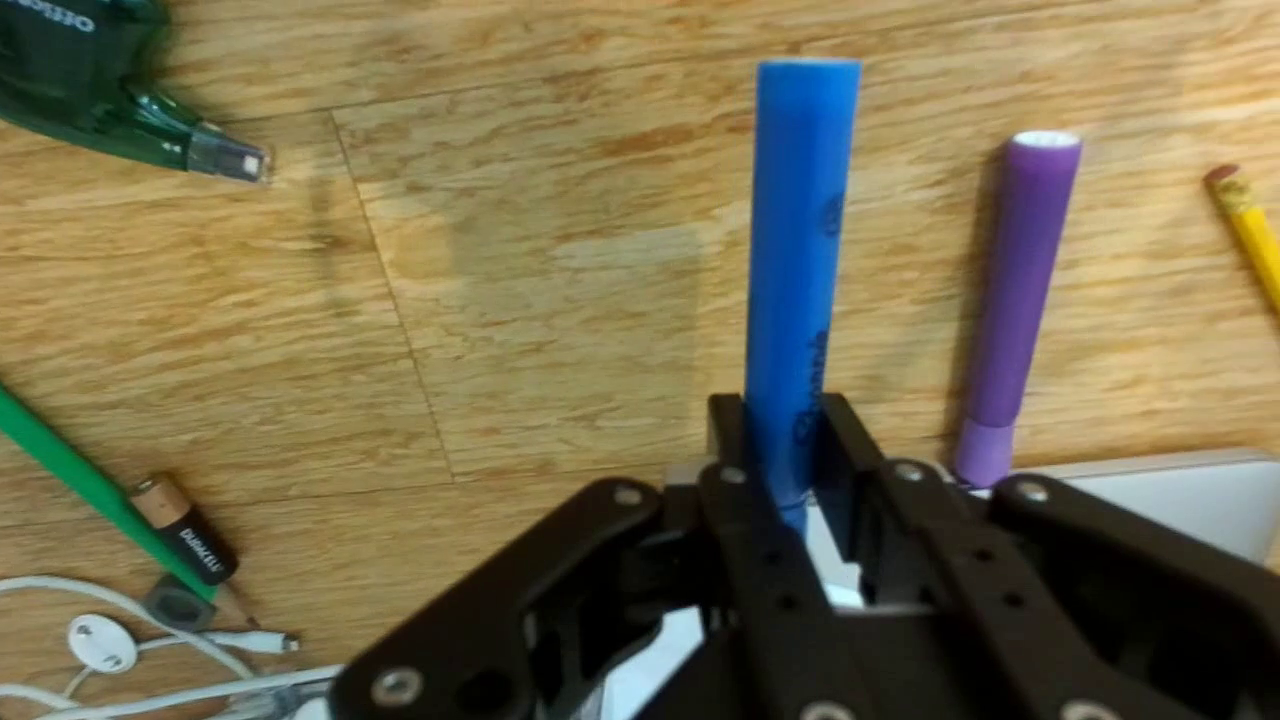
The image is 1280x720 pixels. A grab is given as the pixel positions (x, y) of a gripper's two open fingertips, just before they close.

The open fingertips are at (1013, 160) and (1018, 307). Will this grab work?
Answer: No

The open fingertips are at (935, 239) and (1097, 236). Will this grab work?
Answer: Yes

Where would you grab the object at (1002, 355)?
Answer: [[941, 330], [1061, 322]]

